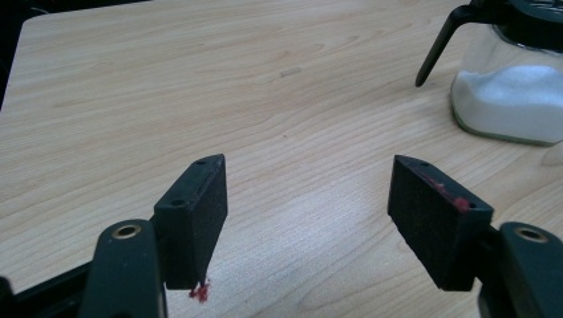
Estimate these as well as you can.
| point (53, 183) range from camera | 0.176 meters. |
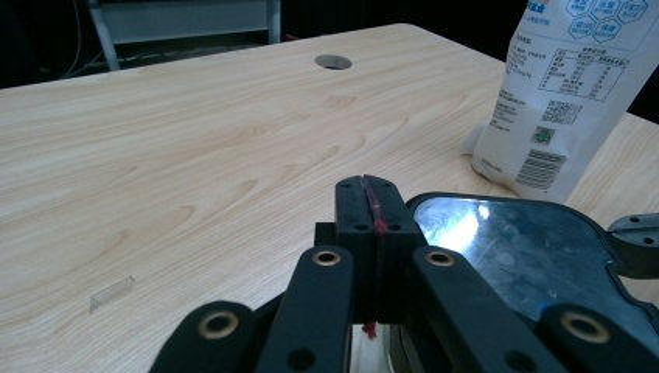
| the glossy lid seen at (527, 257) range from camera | 0.097 meters. |
